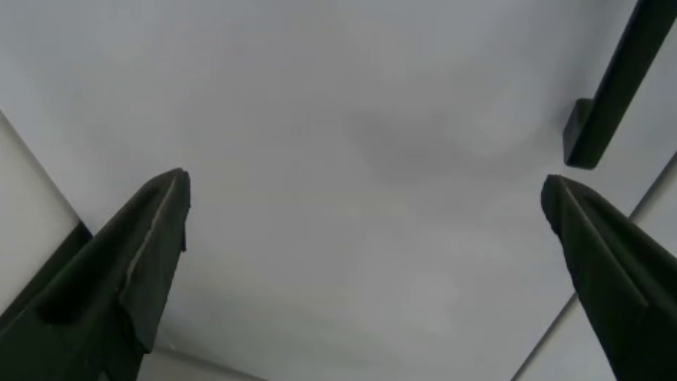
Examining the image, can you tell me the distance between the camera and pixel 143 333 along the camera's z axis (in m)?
0.094

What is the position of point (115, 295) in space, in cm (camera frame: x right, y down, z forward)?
(-4.0, 1.9, 8.4)

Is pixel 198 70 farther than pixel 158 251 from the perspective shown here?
Yes

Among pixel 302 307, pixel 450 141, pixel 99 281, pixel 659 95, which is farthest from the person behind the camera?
pixel 302 307

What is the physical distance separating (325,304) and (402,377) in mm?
125

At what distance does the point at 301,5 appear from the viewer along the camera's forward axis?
20.8 cm

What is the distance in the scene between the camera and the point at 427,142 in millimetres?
237

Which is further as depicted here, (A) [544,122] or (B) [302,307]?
(B) [302,307]

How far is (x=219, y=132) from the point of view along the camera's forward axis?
286 mm

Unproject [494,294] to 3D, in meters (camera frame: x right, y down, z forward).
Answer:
(0.102, 0.068, 0.307)

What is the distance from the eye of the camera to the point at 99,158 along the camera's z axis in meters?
0.349

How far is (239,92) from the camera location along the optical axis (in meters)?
0.257

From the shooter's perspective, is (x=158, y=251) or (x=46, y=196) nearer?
(x=158, y=251)

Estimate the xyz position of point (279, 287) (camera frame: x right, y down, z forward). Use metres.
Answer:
(-0.051, 0.084, 0.404)

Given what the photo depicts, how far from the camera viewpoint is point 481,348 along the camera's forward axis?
36.0 centimetres

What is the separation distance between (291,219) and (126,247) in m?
0.233

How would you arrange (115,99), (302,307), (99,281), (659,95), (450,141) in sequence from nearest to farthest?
(99,281)
(659,95)
(450,141)
(115,99)
(302,307)

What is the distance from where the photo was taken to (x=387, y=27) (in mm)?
201

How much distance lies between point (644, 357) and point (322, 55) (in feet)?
0.585

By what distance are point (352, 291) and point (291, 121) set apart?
6.43 inches

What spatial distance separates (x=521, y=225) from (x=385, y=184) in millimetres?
77

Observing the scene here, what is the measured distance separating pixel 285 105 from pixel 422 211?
0.325 feet

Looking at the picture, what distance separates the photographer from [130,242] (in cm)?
9.6
